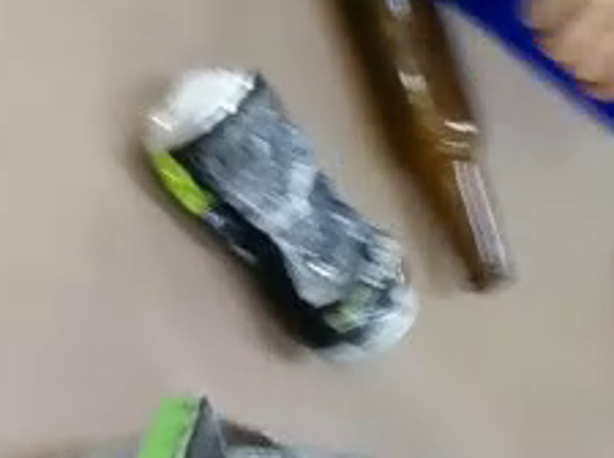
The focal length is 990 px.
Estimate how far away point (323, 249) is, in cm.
41.4
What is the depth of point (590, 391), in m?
0.636
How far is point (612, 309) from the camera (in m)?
0.694
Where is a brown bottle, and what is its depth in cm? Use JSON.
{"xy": [397, 28], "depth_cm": 52.5}
